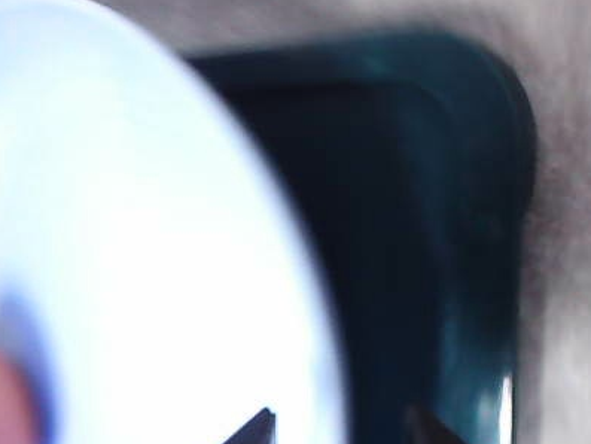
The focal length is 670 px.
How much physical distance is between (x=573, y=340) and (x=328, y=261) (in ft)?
0.190

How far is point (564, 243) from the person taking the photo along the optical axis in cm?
13.1

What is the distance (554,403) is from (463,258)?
3.6 centimetres

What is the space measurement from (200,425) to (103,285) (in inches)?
2.03

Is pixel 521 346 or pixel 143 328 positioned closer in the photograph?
pixel 521 346

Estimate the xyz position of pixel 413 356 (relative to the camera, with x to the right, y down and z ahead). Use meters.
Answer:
(0.027, 0.031, 0.150)

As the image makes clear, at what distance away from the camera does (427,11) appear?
140 millimetres

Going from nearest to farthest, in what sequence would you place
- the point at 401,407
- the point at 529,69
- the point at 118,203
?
the point at 529,69, the point at 401,407, the point at 118,203

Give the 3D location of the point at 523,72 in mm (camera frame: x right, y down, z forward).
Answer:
(44, -29, 131)

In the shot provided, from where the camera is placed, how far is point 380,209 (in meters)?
0.150

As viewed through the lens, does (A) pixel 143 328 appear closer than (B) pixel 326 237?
No

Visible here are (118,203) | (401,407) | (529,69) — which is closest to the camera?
(529,69)

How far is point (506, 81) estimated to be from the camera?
5.11 inches

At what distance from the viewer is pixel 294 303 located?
0.529 ft

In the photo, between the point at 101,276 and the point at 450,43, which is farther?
the point at 101,276

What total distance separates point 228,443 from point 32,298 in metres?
0.144

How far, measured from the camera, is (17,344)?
23.8cm

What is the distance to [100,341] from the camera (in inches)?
8.31

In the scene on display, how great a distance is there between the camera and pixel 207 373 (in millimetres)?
184

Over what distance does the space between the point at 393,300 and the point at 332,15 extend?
65 mm

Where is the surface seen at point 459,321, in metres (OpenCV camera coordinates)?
(0.035, 0.021, 0.141)

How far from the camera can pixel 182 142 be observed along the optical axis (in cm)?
17.2

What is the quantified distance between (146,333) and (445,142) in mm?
107
